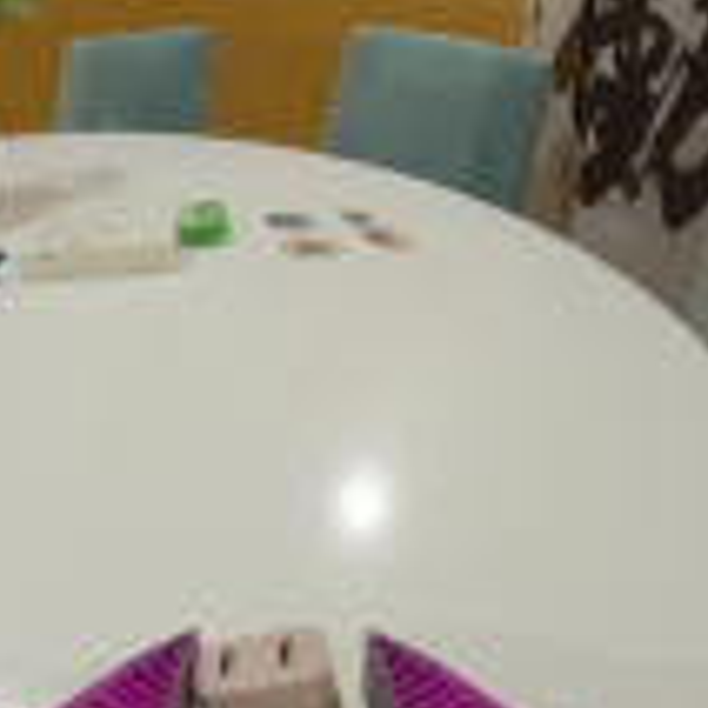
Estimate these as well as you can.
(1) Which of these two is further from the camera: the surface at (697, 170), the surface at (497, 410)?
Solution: Looks like the surface at (697, 170).
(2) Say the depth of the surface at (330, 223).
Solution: Depth: 628 mm.
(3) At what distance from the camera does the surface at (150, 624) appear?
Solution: Roughly 215 mm.
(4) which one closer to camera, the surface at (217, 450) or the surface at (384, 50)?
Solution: The surface at (217, 450) sits closer.
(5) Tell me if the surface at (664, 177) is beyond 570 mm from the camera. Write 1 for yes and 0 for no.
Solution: 1
